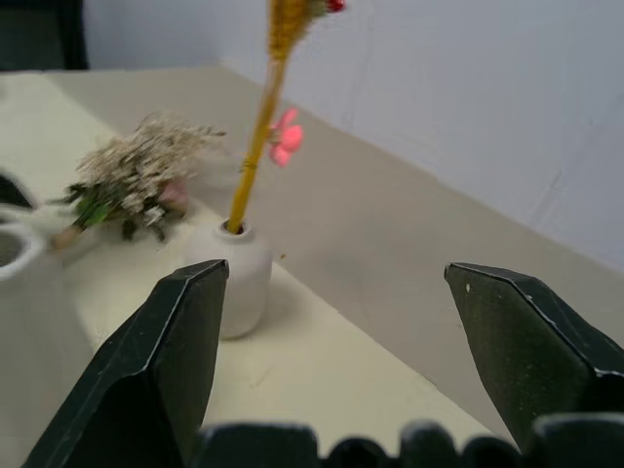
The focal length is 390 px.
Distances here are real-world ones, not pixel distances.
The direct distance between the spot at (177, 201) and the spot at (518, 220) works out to 51 cm.
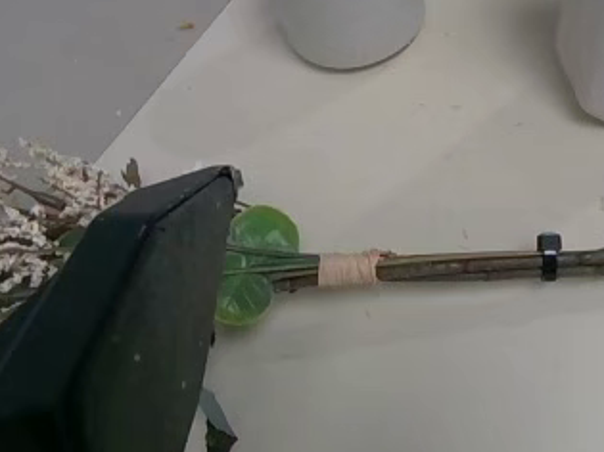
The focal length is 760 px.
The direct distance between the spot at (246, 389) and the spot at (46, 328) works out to 22 cm.
